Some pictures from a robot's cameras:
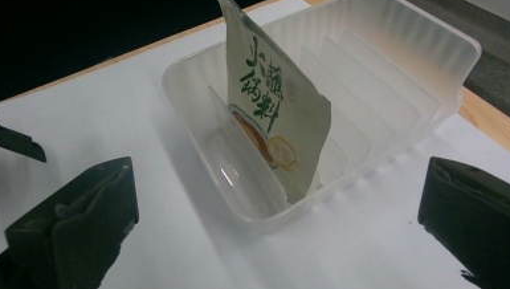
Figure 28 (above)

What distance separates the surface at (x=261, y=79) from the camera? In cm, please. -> Approximately 20.4 cm.
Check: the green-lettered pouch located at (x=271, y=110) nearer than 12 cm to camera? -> No.
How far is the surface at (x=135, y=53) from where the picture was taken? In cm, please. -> Approximately 42.1 cm.
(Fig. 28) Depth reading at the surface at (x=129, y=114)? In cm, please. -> Approximately 33.3 cm.
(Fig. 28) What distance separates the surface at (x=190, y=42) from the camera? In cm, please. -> Approximately 40.5 cm.
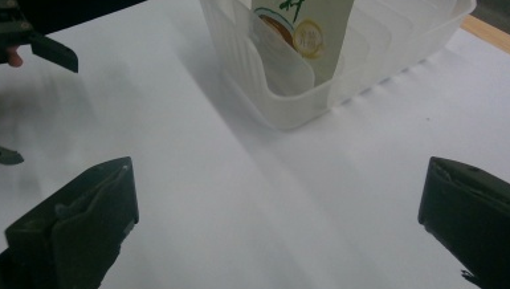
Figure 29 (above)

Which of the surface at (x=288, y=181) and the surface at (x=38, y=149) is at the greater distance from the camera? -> The surface at (x=38, y=149).
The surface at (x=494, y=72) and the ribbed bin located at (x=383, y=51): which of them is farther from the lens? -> The surface at (x=494, y=72).
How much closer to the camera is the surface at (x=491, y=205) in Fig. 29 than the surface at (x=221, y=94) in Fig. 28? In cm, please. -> 21.8 cm.
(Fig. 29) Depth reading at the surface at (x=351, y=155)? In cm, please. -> Approximately 24.0 cm.
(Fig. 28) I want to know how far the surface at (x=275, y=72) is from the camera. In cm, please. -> Approximately 18.4 cm.
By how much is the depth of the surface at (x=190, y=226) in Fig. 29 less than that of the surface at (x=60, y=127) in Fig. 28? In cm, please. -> 11.3 cm.
